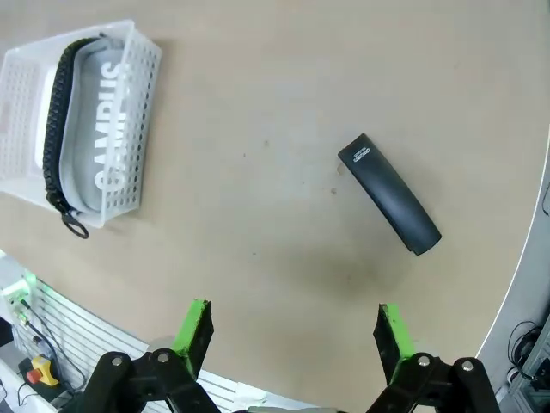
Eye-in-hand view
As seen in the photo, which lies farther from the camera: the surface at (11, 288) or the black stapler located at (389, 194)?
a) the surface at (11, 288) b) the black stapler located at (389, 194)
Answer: a
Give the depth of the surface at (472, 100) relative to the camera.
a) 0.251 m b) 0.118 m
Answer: a
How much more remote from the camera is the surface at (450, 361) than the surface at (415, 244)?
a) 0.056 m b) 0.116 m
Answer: a
